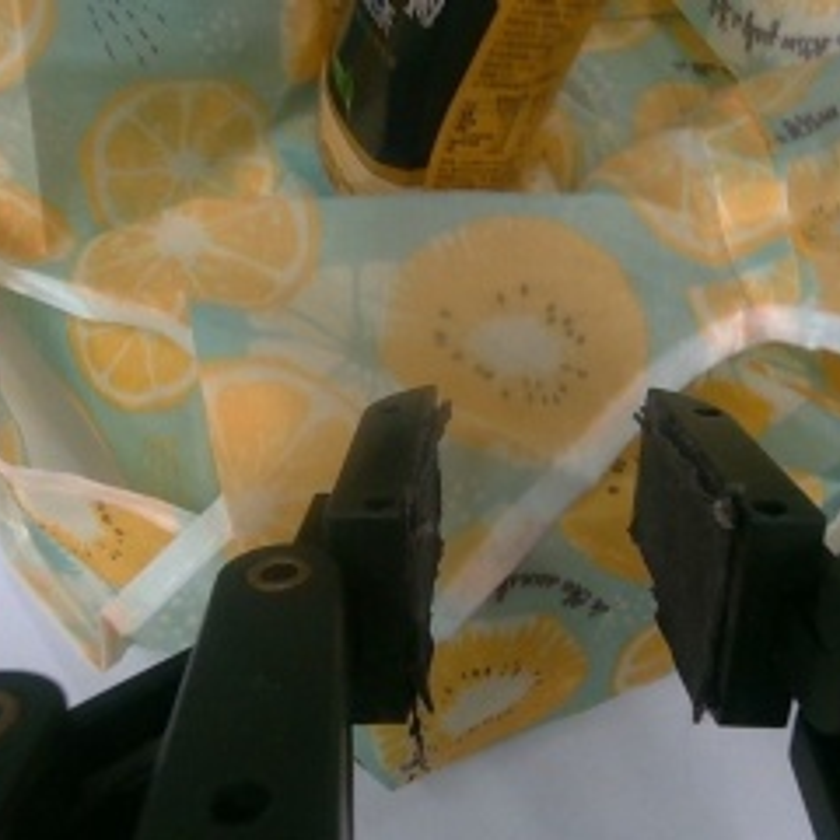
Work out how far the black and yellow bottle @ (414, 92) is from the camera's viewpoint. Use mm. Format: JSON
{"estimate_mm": 152}

